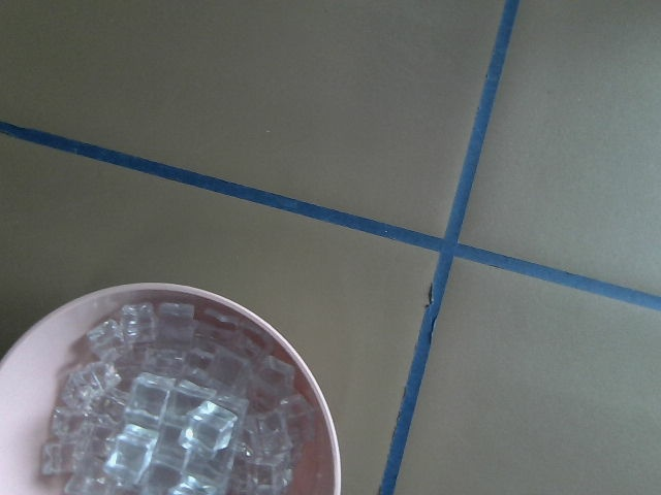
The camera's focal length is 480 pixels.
The actual distance between the surface at (572, 381) and the surface at (220, 398) is close to 24.8 cm.
The surface at (137, 309) has a depth from the camera of 29.8 cm.
The distance from the camera to the surface at (72, 93) comes out to 36.3 cm.
The surface at (220, 398) sits 29.7 cm from the camera.
The z-distance from the camera to the surface at (534, 128) is 35.4 cm.
The camera sees the surface at (572, 381) at a depth of 34.5 cm.
